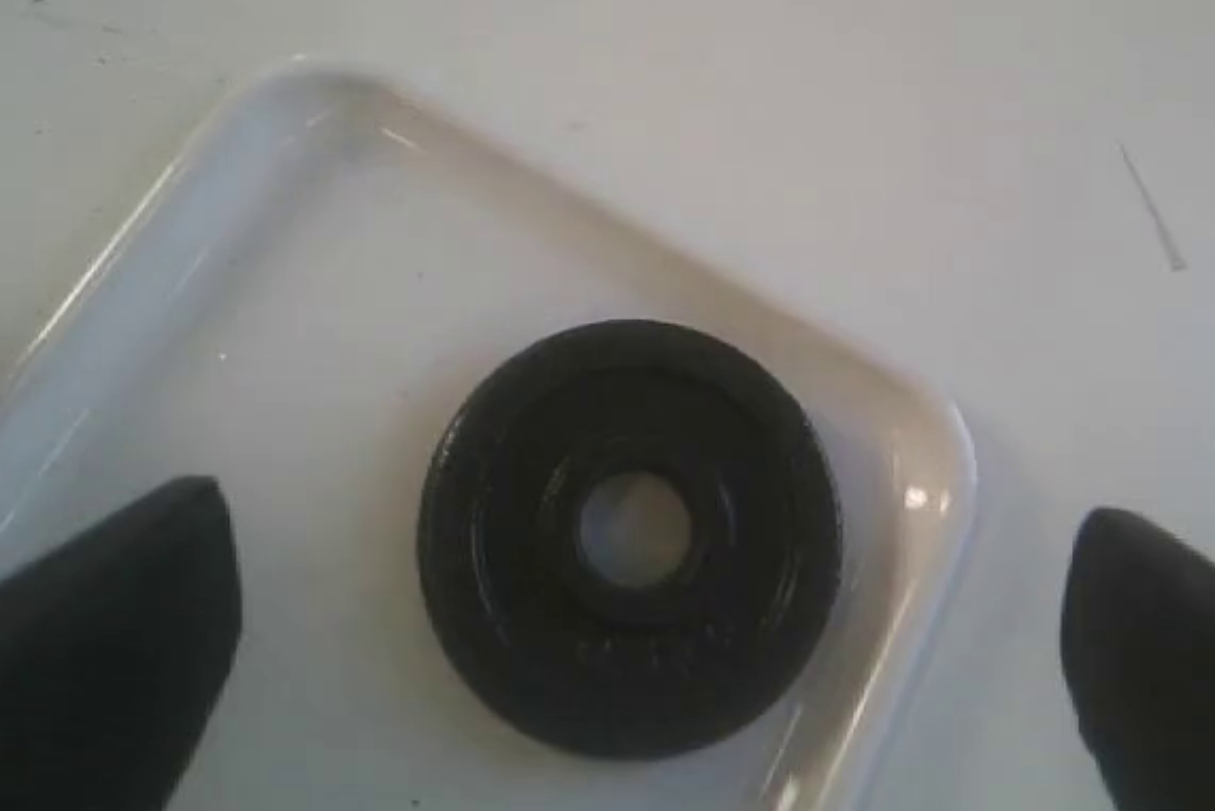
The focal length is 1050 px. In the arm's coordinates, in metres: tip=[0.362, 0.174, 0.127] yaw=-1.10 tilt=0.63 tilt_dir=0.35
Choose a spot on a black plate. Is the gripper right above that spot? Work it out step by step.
Black plate: at (628, 535)
Going straight down, the gripper lands at: (617, 615)
Error right in the picture ~ 0.003 m
Error up in the picture ~ 0.017 m
Picture right, in the arm's axes = (cos(yaw), sin(yaw)) = (cos(-1.10), sin(-1.10)) = (0.454, -0.891)
Picture up, in the arm's axes = (-sin(yaw), cos(yaw)) = (0.891, 0.454)
Move = error right * picture right + error up * picture up = 0.003 * (0.454, -0.891) + 0.017 * (0.891, 0.454) = (0.017, 0.005) m
Target = tip + move = (0.362, 0.174) + (0.017, 0.005) = (0.379, 0.179) m
Length of the move = sqrt(0.017**2 + 0.005**2) = 0.018 m
Lined up (within 0.02 m)? 0.018 < 0.02, so yes
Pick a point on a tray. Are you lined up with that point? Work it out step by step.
Tray: at (322, 290)
Going straight down, the gripper lands at: (617, 615)
Error right in the picture ~ -0.071 m
Error up in the picture ~ 0.073 m
Picture right, in the arm's axes = (cos(yaw), sin(yaw)) = (cos(-1.10), sin(-1.10)) = (0.454, -0.891)
Picture up, in the arm's axes = (-sin(yaw), cos(yaw)) = (0.891, 0.454)
Move = error right * picture right + error up * picture up = -0.071 * (0.454, -0.891) + 0.073 * (0.891, 0.454) = (0.033, 0.096) m
Target = tip + move = (0.362, 0.174) + (0.033, 0.096) = (0.395, 0.270) m
Length of the move = sqrt(0.033**2 + 0.096**2) = 0.102 m
Lined up (within 0.02 m)? 0.102 >= 0.02, so no
